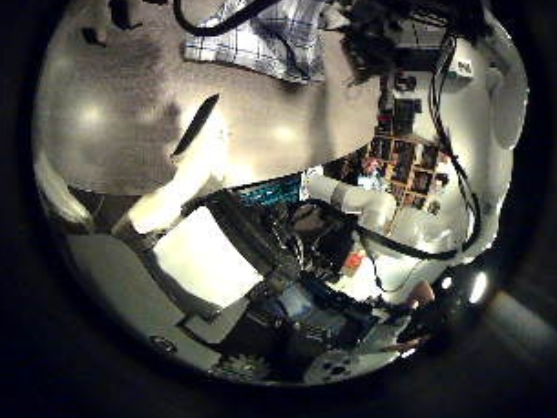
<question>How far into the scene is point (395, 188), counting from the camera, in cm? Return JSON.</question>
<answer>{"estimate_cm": 187.7}</answer>
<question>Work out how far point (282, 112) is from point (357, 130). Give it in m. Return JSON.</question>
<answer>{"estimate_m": 0.448}</answer>
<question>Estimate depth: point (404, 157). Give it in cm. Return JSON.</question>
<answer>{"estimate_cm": 163.3}</answer>
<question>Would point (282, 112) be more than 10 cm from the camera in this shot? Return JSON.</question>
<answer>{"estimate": true}</answer>
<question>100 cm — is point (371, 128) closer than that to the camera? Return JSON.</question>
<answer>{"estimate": true}</answer>
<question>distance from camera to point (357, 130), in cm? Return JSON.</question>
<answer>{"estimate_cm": 47.8}</answer>
